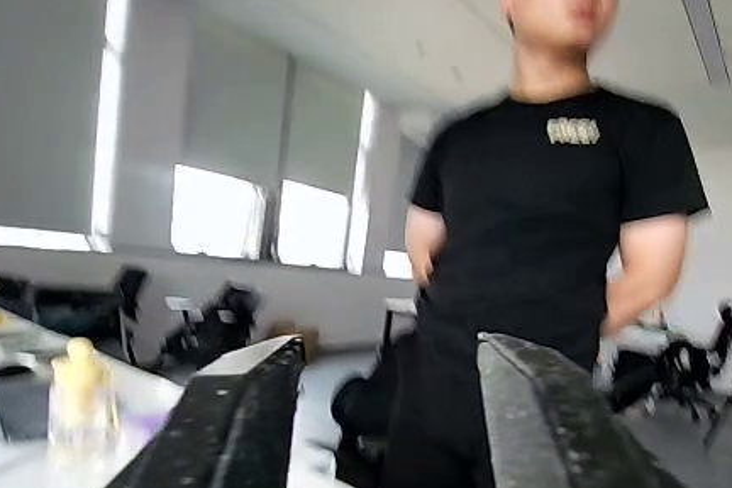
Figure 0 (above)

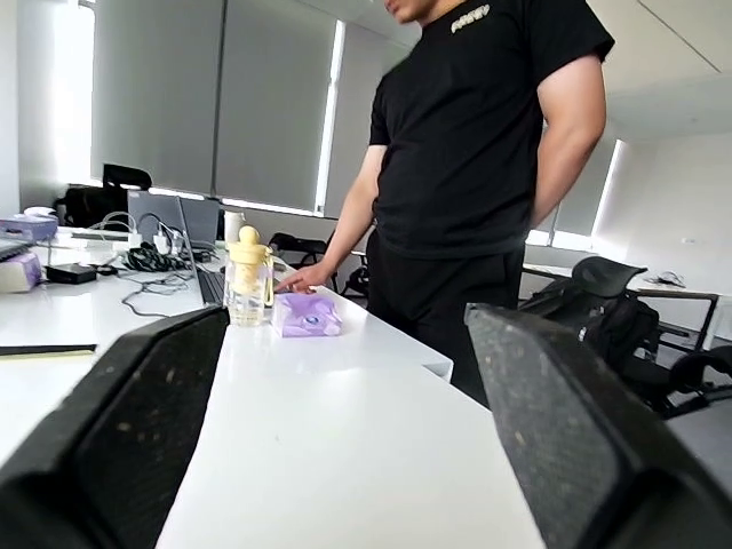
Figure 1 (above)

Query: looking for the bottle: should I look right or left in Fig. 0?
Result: Left
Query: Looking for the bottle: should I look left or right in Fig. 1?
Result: Left
